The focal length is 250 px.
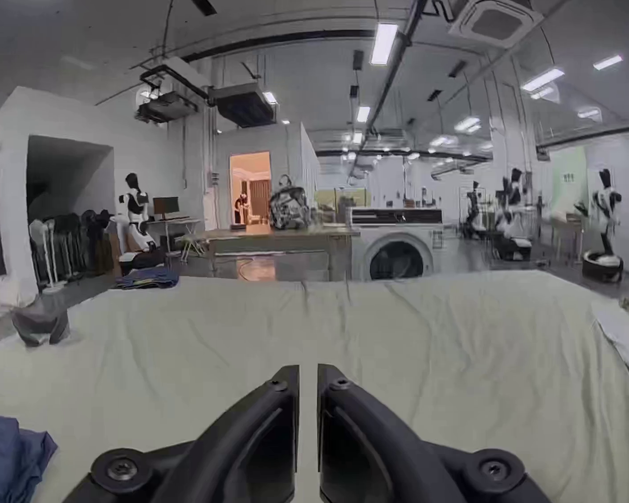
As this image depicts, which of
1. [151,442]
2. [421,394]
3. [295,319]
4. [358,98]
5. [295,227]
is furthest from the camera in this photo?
[358,98]

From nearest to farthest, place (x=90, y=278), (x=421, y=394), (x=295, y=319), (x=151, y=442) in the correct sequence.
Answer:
(x=151, y=442), (x=421, y=394), (x=295, y=319), (x=90, y=278)

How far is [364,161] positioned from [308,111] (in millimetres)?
2501

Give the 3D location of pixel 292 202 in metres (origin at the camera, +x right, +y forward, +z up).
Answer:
(-0.131, 1.473, 0.287)

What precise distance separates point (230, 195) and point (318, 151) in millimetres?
3378

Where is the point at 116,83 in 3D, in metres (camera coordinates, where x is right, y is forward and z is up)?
(-4.555, 3.820, 3.956)

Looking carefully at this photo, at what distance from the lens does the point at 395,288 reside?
866 mm

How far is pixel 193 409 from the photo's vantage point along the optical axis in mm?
312

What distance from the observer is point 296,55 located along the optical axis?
216.03 inches

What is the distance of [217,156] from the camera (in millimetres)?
6261

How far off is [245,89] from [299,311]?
5.372 meters

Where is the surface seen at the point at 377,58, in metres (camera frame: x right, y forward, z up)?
(1.121, 3.459, 3.298)

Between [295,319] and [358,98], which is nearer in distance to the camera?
[295,319]

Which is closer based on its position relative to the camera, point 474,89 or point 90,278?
point 90,278

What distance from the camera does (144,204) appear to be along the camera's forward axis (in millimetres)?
3219

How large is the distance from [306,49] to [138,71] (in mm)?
4132

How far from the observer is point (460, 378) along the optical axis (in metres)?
0.371

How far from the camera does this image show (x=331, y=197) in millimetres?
7637

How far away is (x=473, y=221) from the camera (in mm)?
6011

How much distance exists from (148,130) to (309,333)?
621.8cm

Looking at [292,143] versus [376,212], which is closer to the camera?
[376,212]

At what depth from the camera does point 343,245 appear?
4.787 feet

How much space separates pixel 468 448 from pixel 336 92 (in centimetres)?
905.3
